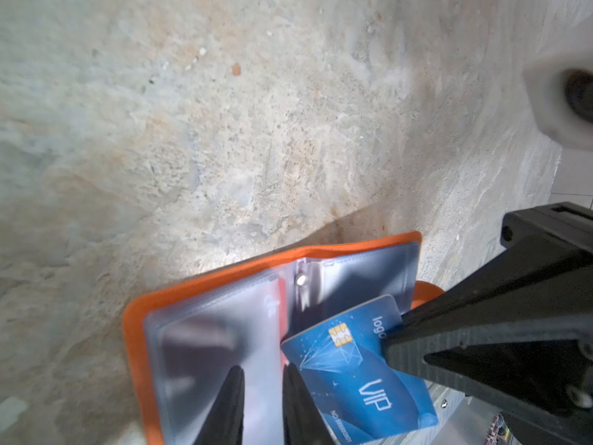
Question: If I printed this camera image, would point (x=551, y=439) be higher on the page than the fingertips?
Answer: No.

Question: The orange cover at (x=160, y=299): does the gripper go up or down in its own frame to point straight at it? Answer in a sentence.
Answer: Move the gripper up.

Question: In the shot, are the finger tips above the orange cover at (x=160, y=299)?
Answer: No.

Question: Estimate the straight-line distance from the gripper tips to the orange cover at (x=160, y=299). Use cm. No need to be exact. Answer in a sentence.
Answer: The gap is 5 cm.

